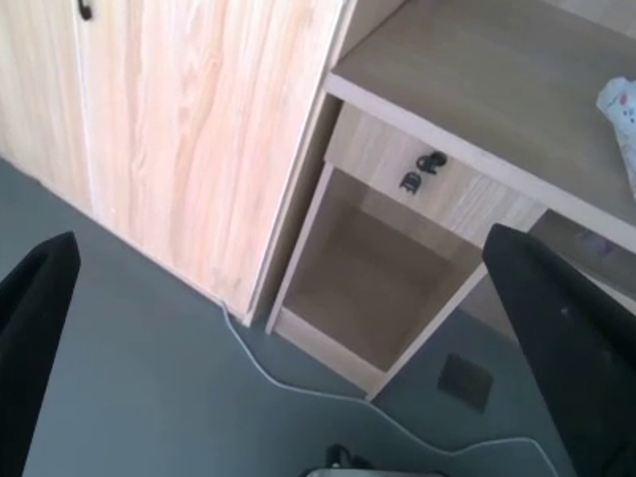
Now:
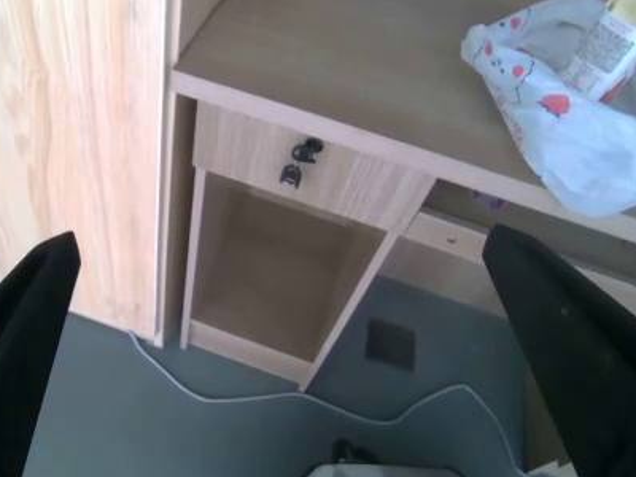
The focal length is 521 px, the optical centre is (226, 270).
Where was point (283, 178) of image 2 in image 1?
[403, 184]
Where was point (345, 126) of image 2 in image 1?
[472, 146]
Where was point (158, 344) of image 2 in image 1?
[246, 323]
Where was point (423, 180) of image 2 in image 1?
[534, 208]
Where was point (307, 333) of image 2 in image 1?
[387, 343]
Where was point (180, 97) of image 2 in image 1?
[329, 97]
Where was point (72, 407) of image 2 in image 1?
[159, 358]
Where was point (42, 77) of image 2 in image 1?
[218, 60]
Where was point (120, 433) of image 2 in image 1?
[195, 391]
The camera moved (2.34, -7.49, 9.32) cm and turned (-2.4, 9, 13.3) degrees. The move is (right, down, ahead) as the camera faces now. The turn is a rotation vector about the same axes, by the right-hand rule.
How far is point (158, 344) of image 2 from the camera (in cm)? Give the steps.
In image 1: (246, 323)
Lens distortion: small
With the camera's turn undone = (246, 323) rotated by (2.4, -9, -13.3) degrees = (174, 305)
Shift in y = 305 − 344 = -39 px
Pixels from centre = 305 − 270 = 35 px
Depth = (focal length × move down − pixels from centre × move ahead) ÷ shift = (521 × (-7.49) − 35 × 9.32) ÷ (-39) = (-3902.29 − 326.2) ÷ (-39) = -4228.49 ÷ (-39) = 108.4 cm
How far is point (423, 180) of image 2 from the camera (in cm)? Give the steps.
In image 1: (534, 208)
Lens distortion: small
With the camera's turn undone = (534, 208) rotated by (2.4, -9, -13.3) degrees = (412, 135)
Shift in y = 135 − 180 = -45 px
Pixels from centre = 135 − 270 = -135 px
Depth = (focal length × move down − pixels from centre × move ahead) ÷ shift = (521 × (-7.49) − (-135) × 9.32) ÷ (-45) = (-3902.29 − (-1258.2)) ÷ (-45) = -2644.09 ÷ (-45) = 58.8 cm
